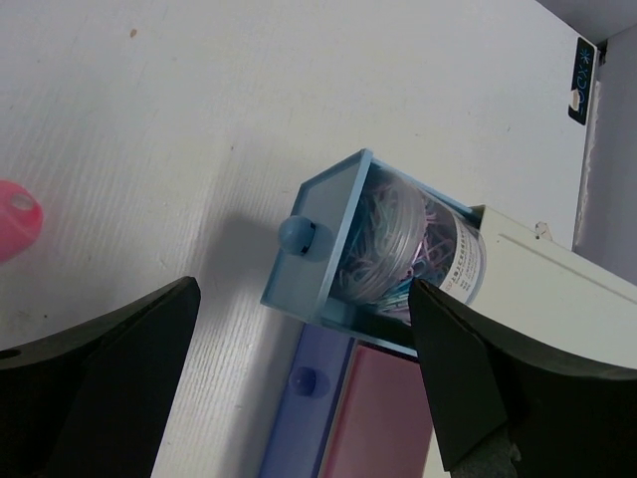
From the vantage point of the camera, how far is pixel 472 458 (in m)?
0.090

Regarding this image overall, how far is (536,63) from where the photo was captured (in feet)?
1.473

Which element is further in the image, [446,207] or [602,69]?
[602,69]

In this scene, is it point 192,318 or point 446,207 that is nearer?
point 192,318

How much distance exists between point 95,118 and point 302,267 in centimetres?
18.8

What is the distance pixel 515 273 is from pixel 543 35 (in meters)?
0.414

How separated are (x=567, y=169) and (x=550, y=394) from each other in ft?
1.616

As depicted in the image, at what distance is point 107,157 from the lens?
0.260 m

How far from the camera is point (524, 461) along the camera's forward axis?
7.1 cm

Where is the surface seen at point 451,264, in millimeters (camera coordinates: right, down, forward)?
(56, 8, 165)

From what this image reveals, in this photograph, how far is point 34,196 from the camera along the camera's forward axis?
9.50 inches

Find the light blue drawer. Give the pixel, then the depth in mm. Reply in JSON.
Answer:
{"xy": [328, 249], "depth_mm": 159}

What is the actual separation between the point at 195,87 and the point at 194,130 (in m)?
0.033

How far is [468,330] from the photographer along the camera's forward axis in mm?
95

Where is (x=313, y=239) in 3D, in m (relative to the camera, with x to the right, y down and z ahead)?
(-0.003, -0.002, 0.180)

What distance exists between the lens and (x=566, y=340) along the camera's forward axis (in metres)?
0.200

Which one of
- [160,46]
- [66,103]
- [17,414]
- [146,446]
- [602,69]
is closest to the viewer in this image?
[17,414]

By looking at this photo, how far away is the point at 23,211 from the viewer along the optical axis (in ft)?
0.708
